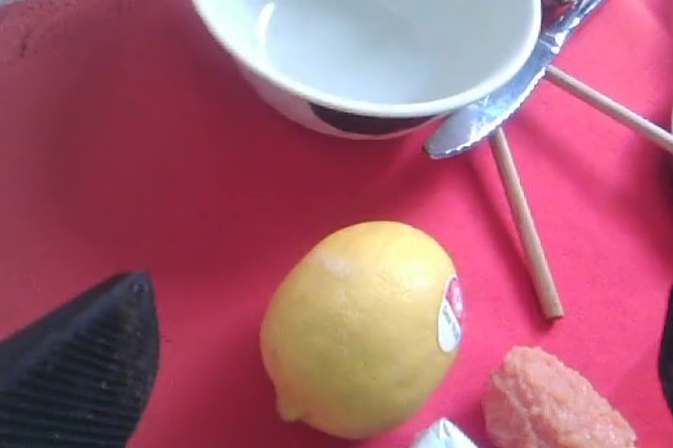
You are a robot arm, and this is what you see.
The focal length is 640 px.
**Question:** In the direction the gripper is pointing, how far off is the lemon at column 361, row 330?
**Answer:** 3.3 centimetres or so.

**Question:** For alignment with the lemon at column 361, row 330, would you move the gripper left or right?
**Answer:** That's left.

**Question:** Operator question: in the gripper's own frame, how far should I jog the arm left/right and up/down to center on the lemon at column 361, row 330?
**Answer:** The gripper should go 1.5 centimetres to the left and 2.6 centimetres down.

